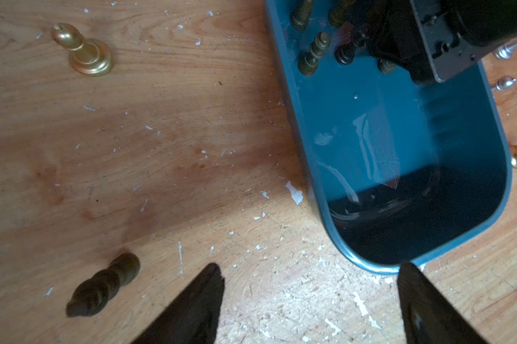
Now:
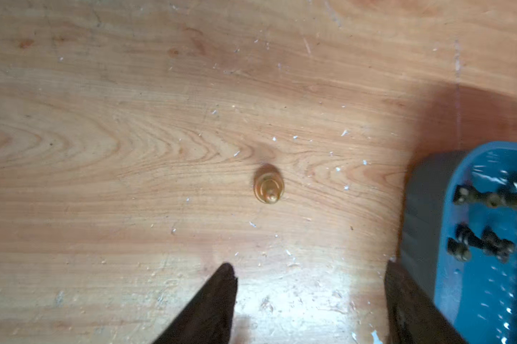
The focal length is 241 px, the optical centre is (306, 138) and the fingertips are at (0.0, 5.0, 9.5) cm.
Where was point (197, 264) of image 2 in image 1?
[24, 171]
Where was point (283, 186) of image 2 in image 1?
[110, 54]
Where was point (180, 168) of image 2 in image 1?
out of view
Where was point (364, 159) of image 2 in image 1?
[210, 10]
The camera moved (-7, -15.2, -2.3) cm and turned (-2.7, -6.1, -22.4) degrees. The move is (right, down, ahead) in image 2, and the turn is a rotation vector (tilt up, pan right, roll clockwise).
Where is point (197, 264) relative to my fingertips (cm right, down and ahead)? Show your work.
In image 1: (24, 171)
Lens distortion: small
Corrected for the turn = (24, 171) rotated by (2.7, 6.1, 22.4) degrees = (86, 63)
Shift in y = 63 − 264 = -201 px
Pixels from centre = 63 − 138 = -75 px
Depth = (focal length × move down − pixels from centre × move ahead) ÷ shift = (241 × (-15.2) − (-75) × (-2.3)) ÷ (-201) = (-3663.2 − 172.5) ÷ (-201) = -3835.7 ÷ (-201) = 19.1 cm
Right of the camera ≈ -8.7 cm
Down from the camera ≈ 9.4 cm
From the fingertips = (right, down, depth) − fingertips = (-8.7, 9.4, 19.1) − (0.0, 5.0, 9.5) = (-8.7, 4.4, 9.6) cm
Between the fingers? no
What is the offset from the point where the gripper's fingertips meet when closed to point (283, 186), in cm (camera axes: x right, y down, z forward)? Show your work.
In image 1: (110, 54)
Lens distortion: small
Corrected for the turn = (110, 54) rotated by (2.7, 6.1, 22.4) degrees = (190, -14)
Shift in y = -14 − 186 = -200 px
Pixels from centre = -14 − 138 = -152 px
Depth = (focal length × move down − pixels from centre × move ahead) ÷ shift = (241 × (-15.2) − (-152) × (-2.3)) ÷ (-200) = (-3663.2 − 349.6) ÷ (-200) = -4012.8 ÷ (-200) = 20.1 cm
Right of the camera ≈ -1.9 cm
Down from the camera ≈ 3.8 cm
From the fingertips = (right, down, depth) − fingertips = (-1.9, 3.8, 20.1) − (0.0, 5.0, 9.5) = (-1.9, -1.2, 10.6) cm
Between the fingers? no
